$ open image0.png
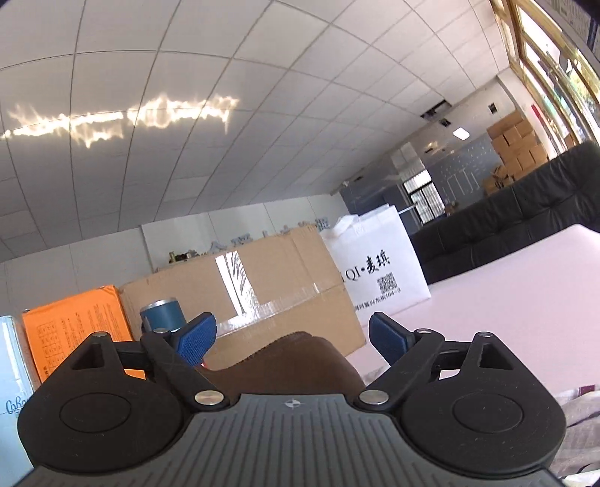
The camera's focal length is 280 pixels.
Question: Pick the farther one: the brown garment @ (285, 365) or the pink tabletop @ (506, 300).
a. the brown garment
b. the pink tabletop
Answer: b.

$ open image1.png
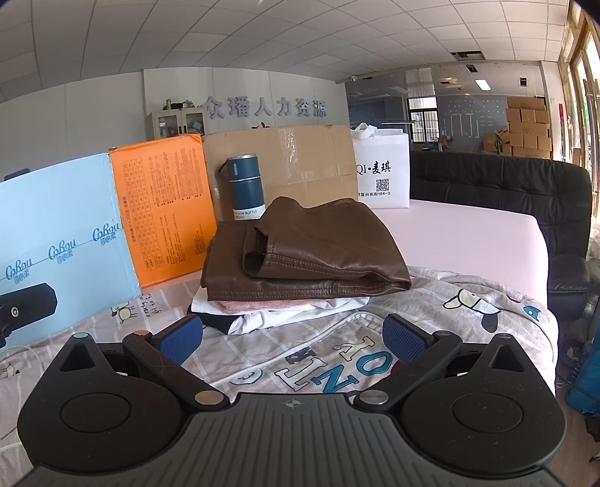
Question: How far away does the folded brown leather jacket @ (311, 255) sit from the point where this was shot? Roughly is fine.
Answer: 1 foot.

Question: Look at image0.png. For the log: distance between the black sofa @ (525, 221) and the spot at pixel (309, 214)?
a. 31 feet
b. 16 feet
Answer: b.

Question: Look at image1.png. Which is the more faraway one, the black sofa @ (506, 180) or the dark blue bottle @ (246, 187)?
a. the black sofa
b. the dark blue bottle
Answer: a.

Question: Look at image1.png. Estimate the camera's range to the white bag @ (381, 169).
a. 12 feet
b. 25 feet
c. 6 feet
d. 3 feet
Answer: d.

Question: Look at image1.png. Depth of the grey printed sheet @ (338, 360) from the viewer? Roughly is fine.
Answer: 1 foot.

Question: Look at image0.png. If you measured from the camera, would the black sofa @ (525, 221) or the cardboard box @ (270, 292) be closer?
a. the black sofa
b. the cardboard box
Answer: b.

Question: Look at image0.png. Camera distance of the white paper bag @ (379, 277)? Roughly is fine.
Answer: 2 feet.

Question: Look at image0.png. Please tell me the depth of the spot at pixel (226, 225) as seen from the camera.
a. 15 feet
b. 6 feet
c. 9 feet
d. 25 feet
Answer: a.

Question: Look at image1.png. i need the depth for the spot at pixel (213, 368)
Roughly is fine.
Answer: 1 foot.

